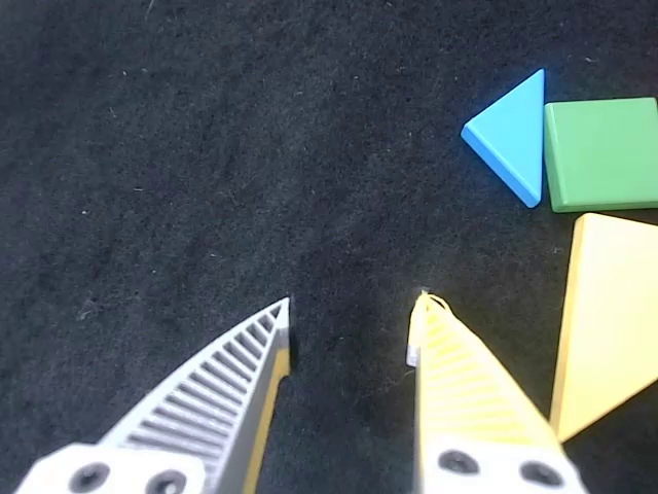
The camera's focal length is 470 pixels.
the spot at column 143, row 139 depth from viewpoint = 0.166 meters
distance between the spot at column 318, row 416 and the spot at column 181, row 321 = 0.052 meters
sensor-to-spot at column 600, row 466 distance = 0.132 meters
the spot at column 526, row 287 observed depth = 0.145 meters
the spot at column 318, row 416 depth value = 0.141 meters
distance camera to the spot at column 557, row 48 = 0.164 meters
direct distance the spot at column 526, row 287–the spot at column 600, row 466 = 0.054 meters
